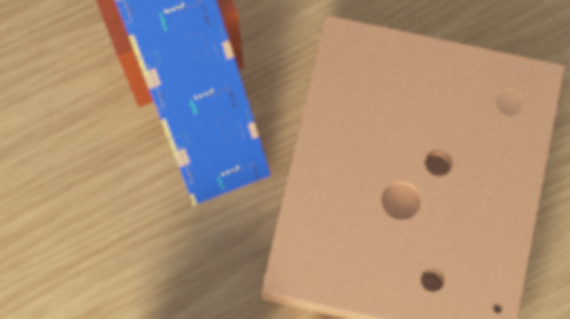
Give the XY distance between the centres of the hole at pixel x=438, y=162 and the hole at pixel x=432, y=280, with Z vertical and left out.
Approx. 3.4 inches
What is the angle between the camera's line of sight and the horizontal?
Approx. 77 degrees
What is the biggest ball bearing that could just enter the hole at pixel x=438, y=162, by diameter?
Approx. 0.8 inches
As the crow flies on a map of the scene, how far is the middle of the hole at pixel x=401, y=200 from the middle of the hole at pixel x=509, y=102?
Approx. 4.4 inches
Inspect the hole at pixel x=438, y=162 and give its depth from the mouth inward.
Approx. 0.9 inches
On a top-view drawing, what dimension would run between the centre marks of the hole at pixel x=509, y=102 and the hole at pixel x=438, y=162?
Approx. 2.8 inches
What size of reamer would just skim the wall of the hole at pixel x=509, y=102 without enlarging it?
Approx. 0.8 inches
